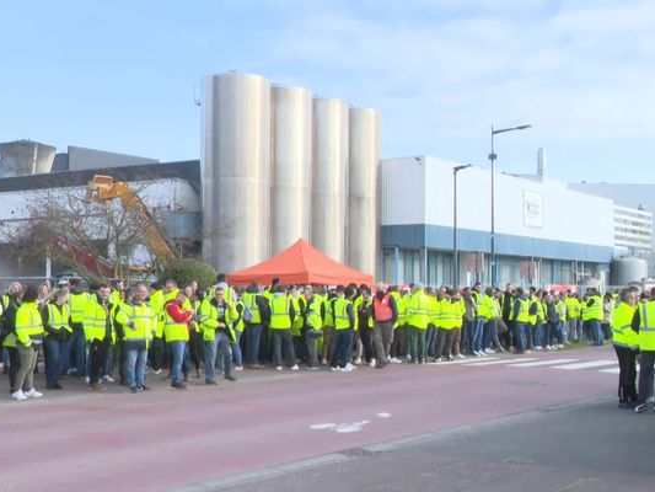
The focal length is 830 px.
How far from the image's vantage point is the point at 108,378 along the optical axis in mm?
15760

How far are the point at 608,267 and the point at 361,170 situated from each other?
108ft

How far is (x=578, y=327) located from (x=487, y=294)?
20.9ft

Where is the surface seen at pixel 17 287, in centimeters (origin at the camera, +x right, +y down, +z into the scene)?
(-566, 75, 1518)

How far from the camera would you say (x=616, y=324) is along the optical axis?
13.1 m

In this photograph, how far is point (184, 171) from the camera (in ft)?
143

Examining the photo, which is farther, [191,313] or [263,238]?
[263,238]

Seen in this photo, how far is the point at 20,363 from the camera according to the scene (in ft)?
43.0

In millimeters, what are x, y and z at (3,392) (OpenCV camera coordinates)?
(-5414, 2451, 13855)

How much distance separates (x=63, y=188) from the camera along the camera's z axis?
3634 cm

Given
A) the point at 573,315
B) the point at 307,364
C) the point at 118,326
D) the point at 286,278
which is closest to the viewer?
the point at 118,326

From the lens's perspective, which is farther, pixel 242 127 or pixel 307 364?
pixel 242 127

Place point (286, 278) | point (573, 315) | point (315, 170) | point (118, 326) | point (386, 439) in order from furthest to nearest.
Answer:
point (315, 170) > point (573, 315) > point (286, 278) > point (118, 326) > point (386, 439)

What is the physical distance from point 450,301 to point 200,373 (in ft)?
22.8

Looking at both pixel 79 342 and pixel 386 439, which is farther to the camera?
pixel 79 342

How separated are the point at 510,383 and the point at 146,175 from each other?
29630 mm

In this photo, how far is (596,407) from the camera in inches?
508

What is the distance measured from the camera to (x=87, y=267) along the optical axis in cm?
3181

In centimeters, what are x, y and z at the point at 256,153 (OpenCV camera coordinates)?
(-337, -439, 3937)

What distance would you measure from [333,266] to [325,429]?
13.3 metres

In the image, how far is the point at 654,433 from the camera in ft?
34.7

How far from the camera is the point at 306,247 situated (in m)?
23.8

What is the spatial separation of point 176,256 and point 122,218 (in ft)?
10.7
